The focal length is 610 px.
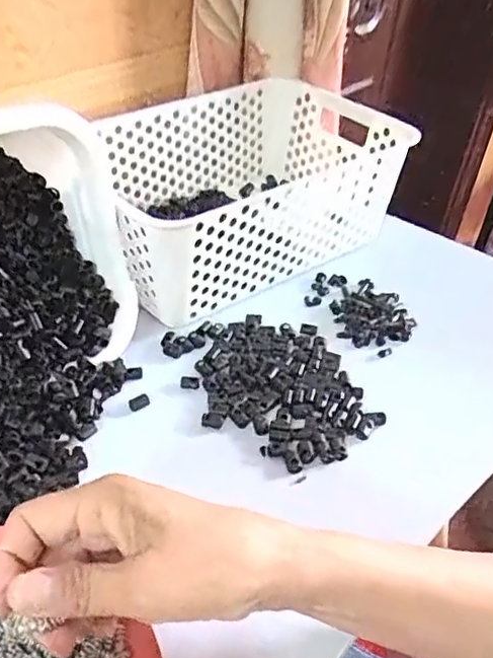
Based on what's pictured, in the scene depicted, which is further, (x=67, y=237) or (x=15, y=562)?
(x=67, y=237)

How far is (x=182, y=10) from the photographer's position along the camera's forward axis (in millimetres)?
627

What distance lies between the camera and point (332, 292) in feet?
1.90

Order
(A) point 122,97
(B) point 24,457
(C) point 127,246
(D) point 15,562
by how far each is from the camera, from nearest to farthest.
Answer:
1. (D) point 15,562
2. (B) point 24,457
3. (C) point 127,246
4. (A) point 122,97

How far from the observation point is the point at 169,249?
1.528 feet

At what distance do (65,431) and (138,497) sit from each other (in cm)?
17.7

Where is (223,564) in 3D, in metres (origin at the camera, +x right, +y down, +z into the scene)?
(-0.010, 0.099, 0.249)

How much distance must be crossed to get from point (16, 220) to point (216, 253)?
0.15 meters

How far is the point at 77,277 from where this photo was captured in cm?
46.4

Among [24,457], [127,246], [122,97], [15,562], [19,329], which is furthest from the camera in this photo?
[122,97]

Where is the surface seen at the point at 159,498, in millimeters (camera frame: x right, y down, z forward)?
(-39, 75, 264)

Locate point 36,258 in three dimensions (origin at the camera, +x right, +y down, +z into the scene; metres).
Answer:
(-0.155, -0.052, 0.448)

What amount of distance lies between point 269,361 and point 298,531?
8.80 inches

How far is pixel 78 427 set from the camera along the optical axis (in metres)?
0.42

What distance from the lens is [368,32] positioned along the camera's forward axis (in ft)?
3.90

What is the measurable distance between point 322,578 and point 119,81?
53.6cm

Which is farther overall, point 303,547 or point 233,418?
point 233,418

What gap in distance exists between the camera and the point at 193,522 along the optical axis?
0.26 meters

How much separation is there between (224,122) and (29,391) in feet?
1.26

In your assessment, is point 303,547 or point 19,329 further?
point 19,329

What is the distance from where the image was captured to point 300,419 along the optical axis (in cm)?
45.0

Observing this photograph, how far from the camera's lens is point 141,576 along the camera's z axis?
9.40 inches

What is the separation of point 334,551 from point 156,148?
47.0 centimetres
